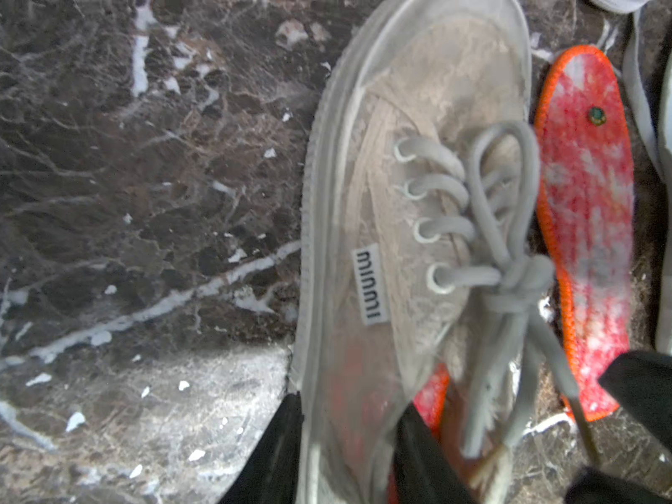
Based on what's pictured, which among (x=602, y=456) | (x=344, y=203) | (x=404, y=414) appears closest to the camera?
(x=404, y=414)

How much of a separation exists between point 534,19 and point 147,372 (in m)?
0.296

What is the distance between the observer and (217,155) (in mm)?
138

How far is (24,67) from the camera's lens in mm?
119

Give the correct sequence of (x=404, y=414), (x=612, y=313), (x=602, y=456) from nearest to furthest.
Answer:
(x=404, y=414), (x=612, y=313), (x=602, y=456)

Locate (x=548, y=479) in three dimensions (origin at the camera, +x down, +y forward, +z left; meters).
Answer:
(0.146, 0.196, -0.147)

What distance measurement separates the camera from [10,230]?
0.121 meters

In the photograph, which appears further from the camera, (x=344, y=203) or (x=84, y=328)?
(x=84, y=328)

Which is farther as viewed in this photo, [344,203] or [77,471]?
[77,471]

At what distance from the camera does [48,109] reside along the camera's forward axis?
4.79 inches

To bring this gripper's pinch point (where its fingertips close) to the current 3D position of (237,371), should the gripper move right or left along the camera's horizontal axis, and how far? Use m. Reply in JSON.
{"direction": "left", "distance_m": 0.051}

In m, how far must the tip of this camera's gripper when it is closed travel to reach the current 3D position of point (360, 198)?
0.067

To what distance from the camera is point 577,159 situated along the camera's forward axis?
174 mm

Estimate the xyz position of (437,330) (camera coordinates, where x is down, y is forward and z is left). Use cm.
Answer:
(2.1, 8.3, -2.9)

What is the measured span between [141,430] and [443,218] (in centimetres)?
16.1

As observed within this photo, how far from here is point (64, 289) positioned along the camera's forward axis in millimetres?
127

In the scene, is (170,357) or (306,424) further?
(170,357)

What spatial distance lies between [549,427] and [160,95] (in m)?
0.298

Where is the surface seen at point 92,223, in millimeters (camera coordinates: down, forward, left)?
(-12, 128, 109)

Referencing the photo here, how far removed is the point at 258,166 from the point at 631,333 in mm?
287

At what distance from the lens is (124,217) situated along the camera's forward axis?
0.131 meters

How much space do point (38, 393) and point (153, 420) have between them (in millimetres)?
47

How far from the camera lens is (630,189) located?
18.1 cm

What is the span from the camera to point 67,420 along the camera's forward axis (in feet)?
0.425

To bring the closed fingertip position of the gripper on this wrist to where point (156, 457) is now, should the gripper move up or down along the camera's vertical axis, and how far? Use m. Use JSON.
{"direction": "down", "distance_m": 0.044}

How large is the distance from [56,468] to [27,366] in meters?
0.045

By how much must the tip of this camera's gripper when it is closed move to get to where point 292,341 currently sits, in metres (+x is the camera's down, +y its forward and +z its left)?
(-0.004, 0.055, 0.024)
